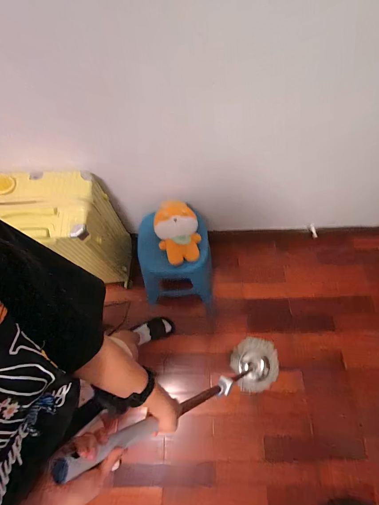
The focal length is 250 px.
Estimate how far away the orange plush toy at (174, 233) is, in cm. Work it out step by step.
Endpoints: (177, 200), (177, 265)
Real size ≈ 25.9 cm
Size in the image = 265 − 200 = 65 px
Depth = focal length × real size / size in the image = 250 × 25.9 / 65 = 99.6 cm
